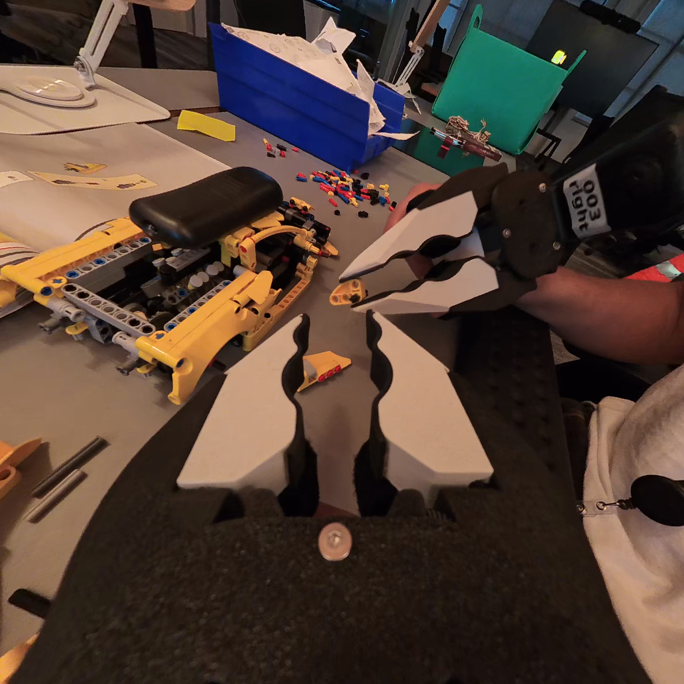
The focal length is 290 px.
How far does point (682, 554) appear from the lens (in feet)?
0.675

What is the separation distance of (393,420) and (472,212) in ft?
0.554

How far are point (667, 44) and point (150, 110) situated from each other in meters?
7.299

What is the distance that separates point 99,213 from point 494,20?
732.3cm

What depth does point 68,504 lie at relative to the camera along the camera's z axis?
13.3cm

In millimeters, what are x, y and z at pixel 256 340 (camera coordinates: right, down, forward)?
(-64, -1, 216)

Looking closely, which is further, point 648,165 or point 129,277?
point 129,277

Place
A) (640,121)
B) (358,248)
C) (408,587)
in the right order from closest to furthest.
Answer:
(408,587) → (358,248) → (640,121)

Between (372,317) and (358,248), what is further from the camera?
(358,248)

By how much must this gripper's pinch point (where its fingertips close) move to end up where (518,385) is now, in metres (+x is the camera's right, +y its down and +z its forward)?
(0.153, 0.052, 0.096)

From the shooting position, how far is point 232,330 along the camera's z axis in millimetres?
172

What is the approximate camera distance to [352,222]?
38.9 centimetres

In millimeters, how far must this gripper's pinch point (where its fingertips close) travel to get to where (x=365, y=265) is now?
43

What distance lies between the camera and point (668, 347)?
31.1cm

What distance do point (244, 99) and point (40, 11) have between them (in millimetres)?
3566

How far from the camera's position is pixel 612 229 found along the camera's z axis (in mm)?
165

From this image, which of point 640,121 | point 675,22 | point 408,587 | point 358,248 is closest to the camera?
point 408,587

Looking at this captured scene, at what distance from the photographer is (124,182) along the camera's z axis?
28.8cm

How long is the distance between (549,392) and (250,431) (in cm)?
27.8

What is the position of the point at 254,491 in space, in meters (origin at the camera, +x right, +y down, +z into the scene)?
(-0.020, 0.033, 0.064)

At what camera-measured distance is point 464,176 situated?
0.606ft

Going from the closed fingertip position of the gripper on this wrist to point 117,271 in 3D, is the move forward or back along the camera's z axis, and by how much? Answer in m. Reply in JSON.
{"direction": "forward", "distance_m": 0.029}

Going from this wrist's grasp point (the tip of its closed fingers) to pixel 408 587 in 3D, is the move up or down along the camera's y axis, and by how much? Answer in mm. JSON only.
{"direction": "down", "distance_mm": 52}

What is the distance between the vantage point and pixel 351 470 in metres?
0.182

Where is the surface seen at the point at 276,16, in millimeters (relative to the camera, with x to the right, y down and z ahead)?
(-248, -1227, 1083)

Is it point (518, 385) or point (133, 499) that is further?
point (518, 385)

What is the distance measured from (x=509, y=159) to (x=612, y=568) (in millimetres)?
1306
